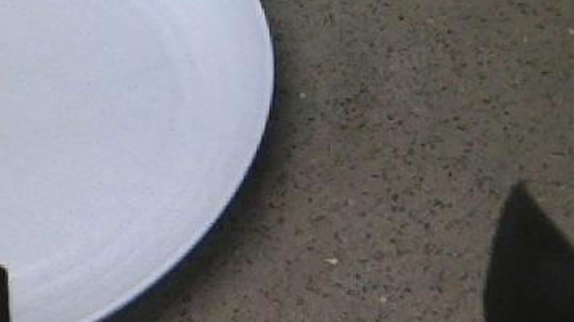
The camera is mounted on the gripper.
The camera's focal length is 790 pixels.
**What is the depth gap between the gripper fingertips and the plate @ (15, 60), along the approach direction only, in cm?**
20.6 centimetres

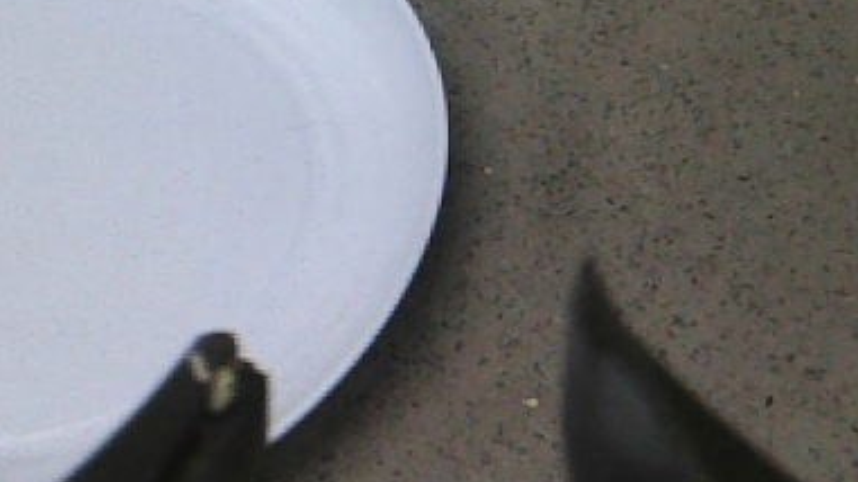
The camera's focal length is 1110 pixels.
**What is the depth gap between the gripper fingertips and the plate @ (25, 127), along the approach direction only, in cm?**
20.3 centimetres

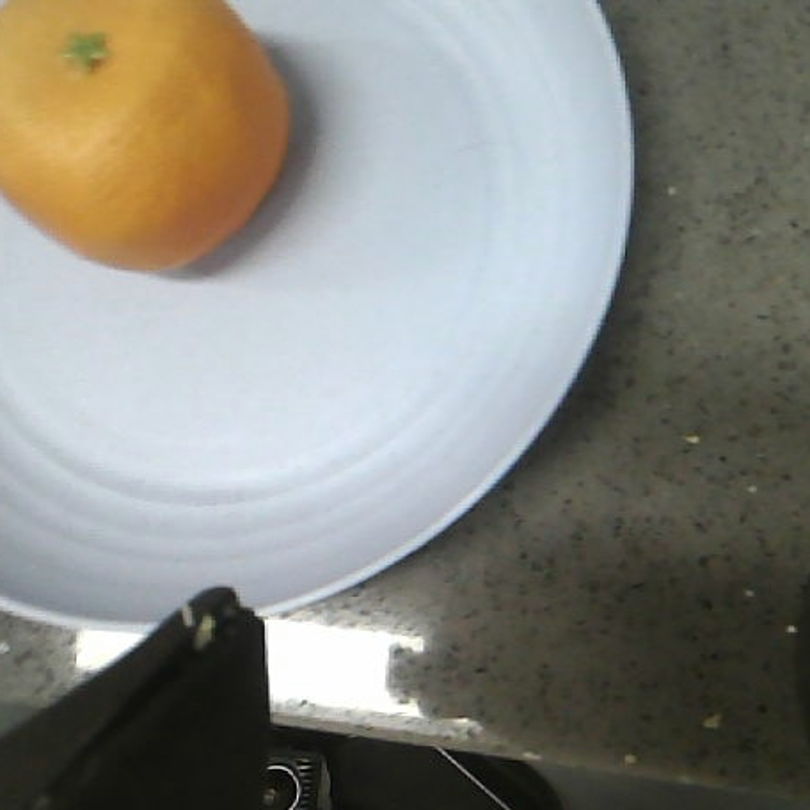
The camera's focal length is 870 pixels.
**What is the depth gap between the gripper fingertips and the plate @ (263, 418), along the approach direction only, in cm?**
12.9 centimetres

